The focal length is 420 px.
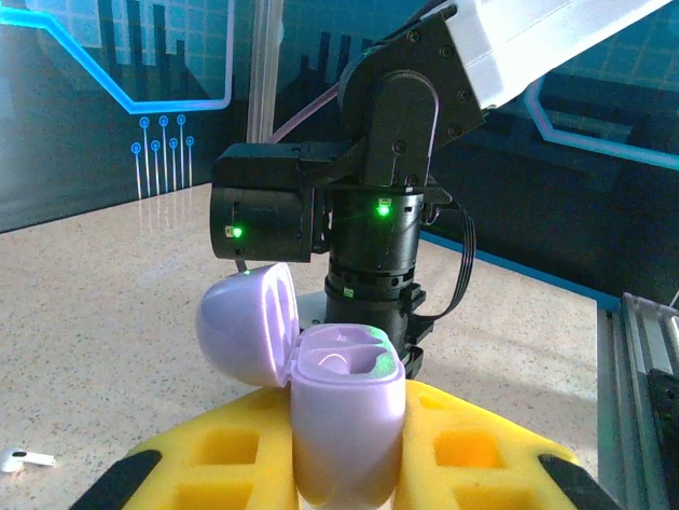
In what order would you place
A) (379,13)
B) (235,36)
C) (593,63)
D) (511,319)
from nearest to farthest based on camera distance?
(511,319)
(593,63)
(379,13)
(235,36)

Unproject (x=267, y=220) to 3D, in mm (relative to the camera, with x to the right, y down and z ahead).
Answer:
(-41, -20, 239)

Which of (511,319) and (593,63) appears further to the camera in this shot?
(593,63)

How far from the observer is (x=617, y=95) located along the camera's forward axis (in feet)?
1.90

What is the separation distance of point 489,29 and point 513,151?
1.709 ft

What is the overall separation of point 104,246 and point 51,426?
0.975ft

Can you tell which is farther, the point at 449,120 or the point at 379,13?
the point at 379,13

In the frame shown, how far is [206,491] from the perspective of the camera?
56 mm

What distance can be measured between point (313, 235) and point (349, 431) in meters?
0.19

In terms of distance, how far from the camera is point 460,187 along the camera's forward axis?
0.73m

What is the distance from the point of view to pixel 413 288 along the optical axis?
265mm

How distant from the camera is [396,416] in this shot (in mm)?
68

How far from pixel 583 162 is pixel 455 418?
0.68m

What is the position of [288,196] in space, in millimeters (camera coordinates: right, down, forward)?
(-29, -33, 240)

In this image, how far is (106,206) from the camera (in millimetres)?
659

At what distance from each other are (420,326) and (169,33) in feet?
2.05

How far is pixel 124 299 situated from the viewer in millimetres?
455

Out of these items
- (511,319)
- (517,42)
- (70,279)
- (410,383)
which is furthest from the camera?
(511,319)

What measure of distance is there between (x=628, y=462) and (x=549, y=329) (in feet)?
0.59

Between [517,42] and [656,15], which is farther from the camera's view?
[656,15]

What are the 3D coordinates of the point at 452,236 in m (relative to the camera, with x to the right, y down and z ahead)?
(0.206, -0.033, 0.766)

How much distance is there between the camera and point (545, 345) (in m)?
0.49

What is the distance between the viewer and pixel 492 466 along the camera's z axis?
66mm
